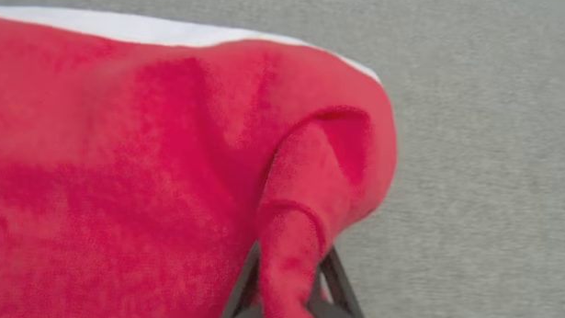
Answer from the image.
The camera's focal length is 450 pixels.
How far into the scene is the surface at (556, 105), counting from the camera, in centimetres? 22.3 cm
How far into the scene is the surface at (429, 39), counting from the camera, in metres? 0.223 m
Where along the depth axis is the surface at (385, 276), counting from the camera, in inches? 6.2 in
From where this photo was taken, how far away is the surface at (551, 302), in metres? 0.170 m
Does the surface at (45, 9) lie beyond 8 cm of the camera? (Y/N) Y
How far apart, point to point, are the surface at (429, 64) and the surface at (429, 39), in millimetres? 17 mm
